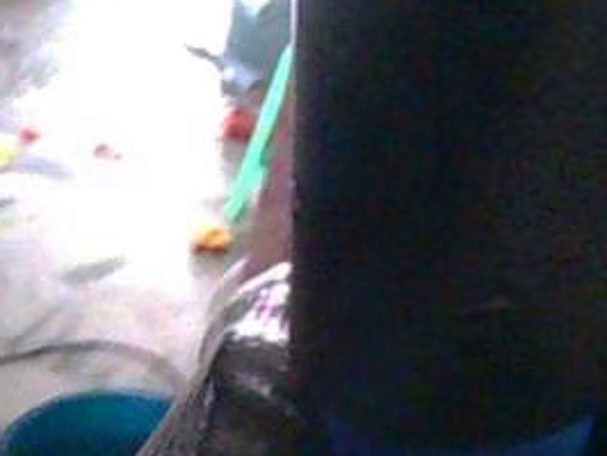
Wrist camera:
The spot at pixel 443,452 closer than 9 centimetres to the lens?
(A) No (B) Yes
B
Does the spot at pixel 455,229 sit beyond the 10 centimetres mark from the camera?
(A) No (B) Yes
A
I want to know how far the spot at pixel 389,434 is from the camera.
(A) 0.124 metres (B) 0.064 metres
B
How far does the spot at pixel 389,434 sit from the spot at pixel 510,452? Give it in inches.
0.3 inches.
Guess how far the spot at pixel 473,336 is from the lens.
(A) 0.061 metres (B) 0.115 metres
A
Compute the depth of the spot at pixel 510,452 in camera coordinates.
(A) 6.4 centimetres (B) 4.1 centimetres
A
